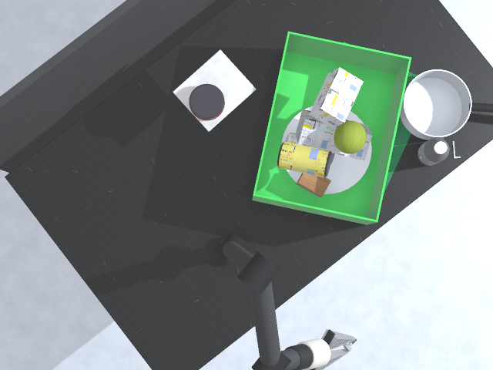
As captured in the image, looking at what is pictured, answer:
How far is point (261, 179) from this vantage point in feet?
8.920

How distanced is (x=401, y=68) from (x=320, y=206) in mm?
403

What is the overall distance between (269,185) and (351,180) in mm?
210

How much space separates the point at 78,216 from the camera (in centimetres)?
271.5

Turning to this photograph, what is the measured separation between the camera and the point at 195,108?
252.1cm

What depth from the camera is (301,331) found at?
3356mm

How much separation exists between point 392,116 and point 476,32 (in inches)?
37.29

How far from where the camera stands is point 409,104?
2731mm

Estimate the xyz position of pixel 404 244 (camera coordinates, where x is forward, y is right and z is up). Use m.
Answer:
(3.375, 0.501, -0.190)

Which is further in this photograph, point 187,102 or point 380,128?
point 380,128

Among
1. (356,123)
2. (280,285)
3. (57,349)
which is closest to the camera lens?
(356,123)

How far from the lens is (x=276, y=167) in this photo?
2.721m

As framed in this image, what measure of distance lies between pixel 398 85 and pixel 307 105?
24.7 centimetres

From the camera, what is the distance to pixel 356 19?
2750 millimetres

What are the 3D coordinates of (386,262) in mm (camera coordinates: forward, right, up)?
(3371, 444, -246)

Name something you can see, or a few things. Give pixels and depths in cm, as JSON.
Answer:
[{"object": "pot", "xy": [437, 105], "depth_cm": 273.1}, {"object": "box", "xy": [336, 98], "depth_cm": 250.3}]

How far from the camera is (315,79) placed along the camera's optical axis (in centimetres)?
273.6
